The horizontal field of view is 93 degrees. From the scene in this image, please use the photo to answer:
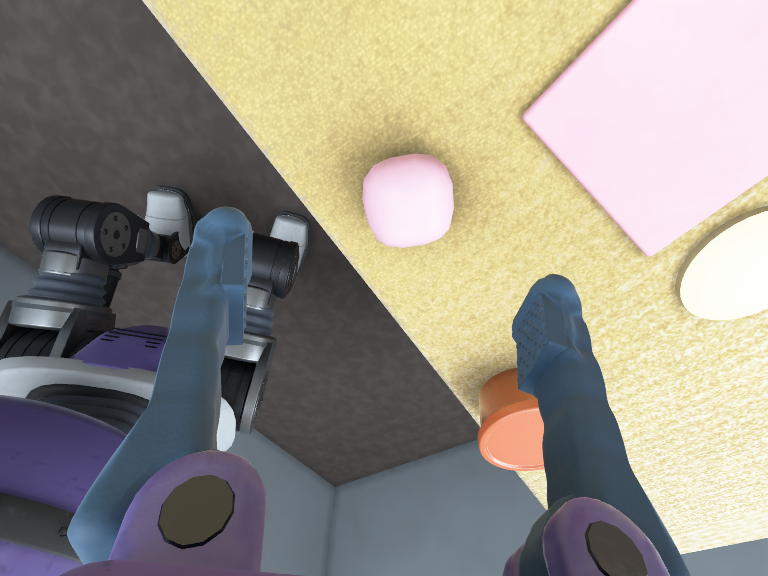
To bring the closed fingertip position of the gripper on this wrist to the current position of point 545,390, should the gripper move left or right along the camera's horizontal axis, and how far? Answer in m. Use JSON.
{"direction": "right", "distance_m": 0.043}

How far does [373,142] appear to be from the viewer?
0.228 m

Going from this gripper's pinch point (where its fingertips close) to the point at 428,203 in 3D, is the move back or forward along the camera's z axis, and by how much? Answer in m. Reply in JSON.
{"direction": "forward", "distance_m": 0.069}

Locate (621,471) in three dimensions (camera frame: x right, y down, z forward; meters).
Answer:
(0.048, 0.037, 0.074)

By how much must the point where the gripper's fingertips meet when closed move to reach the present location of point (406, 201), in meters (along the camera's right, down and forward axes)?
(0.009, -0.043, 0.067)

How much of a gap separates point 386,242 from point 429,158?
0.179ft

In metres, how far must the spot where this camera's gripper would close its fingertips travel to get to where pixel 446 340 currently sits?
0.201

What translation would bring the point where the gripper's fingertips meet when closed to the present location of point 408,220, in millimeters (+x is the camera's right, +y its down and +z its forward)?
(11, -34, 74)

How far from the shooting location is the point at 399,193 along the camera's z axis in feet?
0.662

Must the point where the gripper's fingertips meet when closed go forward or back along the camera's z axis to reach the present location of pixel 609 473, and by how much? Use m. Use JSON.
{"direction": "back", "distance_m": 0.063}

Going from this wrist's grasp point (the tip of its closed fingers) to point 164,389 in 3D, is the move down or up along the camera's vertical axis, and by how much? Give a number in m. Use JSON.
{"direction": "down", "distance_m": 0.024}

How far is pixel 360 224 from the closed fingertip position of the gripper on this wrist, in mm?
132

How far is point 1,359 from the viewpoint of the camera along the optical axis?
562 millimetres

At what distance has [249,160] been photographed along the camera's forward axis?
96.0cm

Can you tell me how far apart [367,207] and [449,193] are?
48 mm

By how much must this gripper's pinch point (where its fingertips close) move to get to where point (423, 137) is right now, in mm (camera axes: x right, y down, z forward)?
(21, -89, 90)

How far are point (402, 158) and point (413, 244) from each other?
0.168 ft

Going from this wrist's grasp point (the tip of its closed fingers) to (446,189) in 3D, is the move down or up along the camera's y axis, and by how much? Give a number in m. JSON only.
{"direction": "up", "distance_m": 0.051}

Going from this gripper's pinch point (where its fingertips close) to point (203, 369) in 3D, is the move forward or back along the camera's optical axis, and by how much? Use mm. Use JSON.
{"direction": "back", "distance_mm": 64}

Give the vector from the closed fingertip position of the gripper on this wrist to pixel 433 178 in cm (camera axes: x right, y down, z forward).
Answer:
(2.4, -5.5, 6.5)
